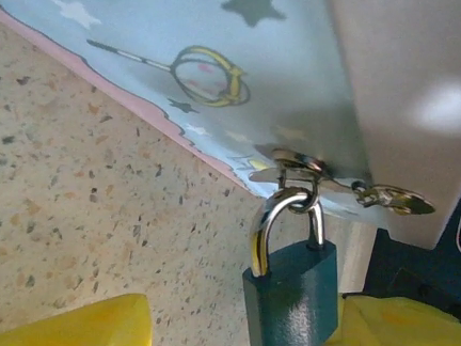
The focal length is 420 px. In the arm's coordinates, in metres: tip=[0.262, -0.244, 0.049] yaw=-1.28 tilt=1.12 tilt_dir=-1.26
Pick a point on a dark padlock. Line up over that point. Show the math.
Dark padlock: pixel (290, 293)
Going straight down, the gripper lands at: (245, 316)
Gap right in the image ≈ 0.007 m
Gap up in the image ≈ 0.004 m
Image right, in the arm's axes = (cos(yaw), sin(yaw)) = (cos(-1.28), sin(-1.28)) = (0.287, -0.958)
Image up, in the arm's axes = (-sin(yaw), cos(yaw)) = (0.958, 0.287)
Move = gap right × image right + gap up × image up = 0.007 × (0.287, -0.958) + 0.004 × (0.958, 0.287) = (0.006, -0.006) m
Target = tip + move = (0.262, -0.244) + (0.006, -0.006) = (0.268, -0.250) m
Distance to move = √(0.006² + (-0.006)²) = 0.008 m
Already lined up (within 0.02 m)? 0.008 < 0.02, so yes
